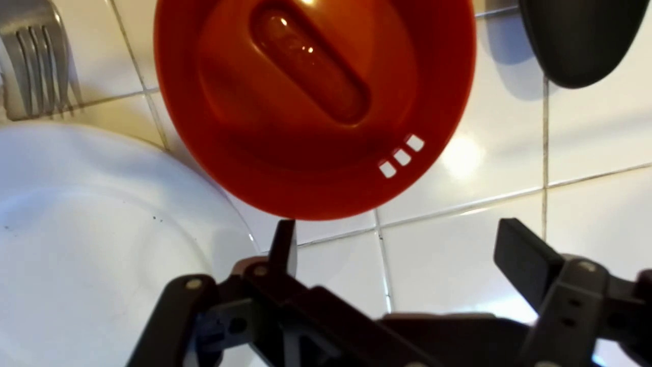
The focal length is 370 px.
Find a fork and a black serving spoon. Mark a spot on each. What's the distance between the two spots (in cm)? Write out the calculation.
Fork: at (32, 32), depth ≈ 18.6 cm
Black serving spoon: at (582, 31), depth ≈ 18.1 cm
Difference across the image ≈ 27.0 cm
Depth difference = 18.6 - 18.1 = 0.5 cm
Total distance = √(difference across the image² + depth difference²) = √(27.0² + 0.5²) = 27.0 cm
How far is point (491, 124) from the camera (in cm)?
22.5
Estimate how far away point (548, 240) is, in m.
0.26
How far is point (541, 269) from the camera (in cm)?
12.7
